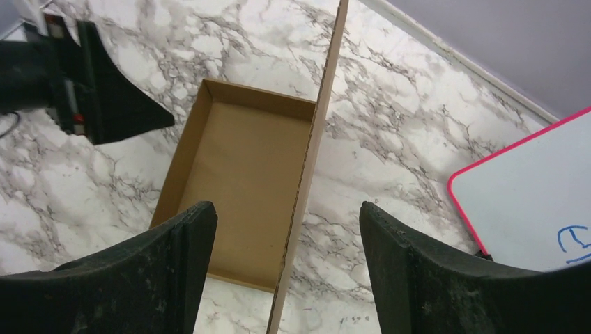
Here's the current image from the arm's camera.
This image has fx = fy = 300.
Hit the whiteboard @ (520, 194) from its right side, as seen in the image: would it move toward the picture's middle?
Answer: yes
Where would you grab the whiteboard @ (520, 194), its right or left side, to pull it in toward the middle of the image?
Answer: left
